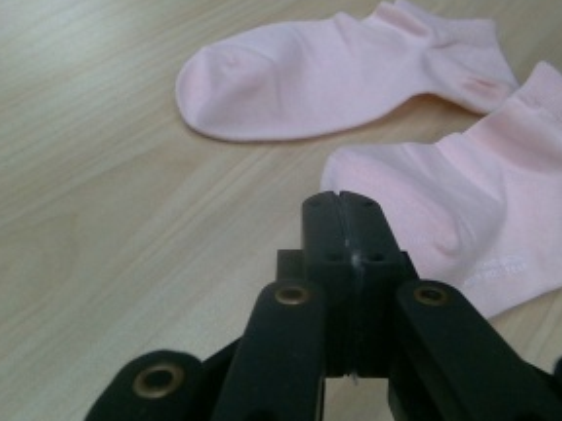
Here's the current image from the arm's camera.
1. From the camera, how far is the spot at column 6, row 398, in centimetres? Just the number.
14.4
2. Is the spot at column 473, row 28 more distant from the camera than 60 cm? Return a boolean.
False
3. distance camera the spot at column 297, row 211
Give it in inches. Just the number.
7.3
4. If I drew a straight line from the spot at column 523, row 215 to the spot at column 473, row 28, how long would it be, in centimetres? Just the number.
13.5
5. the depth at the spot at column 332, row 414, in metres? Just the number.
0.148
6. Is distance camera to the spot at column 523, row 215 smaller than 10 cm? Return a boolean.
False
